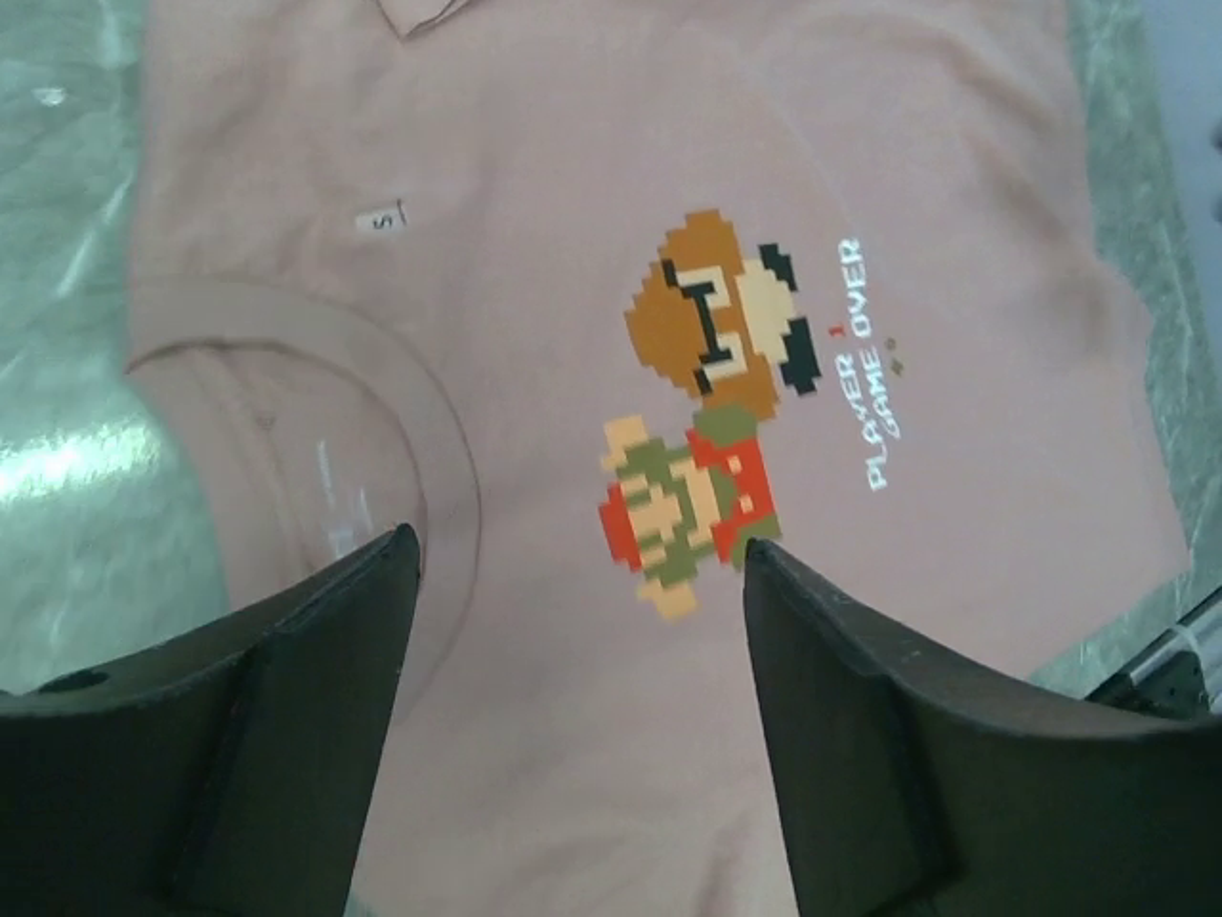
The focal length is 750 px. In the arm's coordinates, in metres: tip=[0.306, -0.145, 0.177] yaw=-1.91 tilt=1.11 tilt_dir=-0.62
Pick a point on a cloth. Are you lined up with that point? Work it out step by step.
Cloth: pixel (663, 285)
Going straight down, the gripper lands at: (391, 561)
Gap right in the picture ≈ 0.119 m
Gap up in the picture ≈ 0.133 m
Picture right, in the arm's axes = (cos(yaw), sin(yaw)) = (cos(-1.91), sin(-1.91)) = (-0.333, -0.943)
Picture up, in the arm's axes = (-sin(yaw), cos(yaw)) = (0.943, -0.333)
Move = gap right * picture right + gap up * picture up = 0.119 * (-0.333, -0.943) + 0.133 * (0.943, -0.333) = (0.086, -0.157) m
Goal = tip + move = (0.306, -0.145) + (0.086, -0.157) = (0.392, -0.302) m
Length of the move = sqrt(0.086^2 + (-0.157)^2) = 0.179 m
Lined up (within 0.02 m)? 0.179 >= 0.02, so no
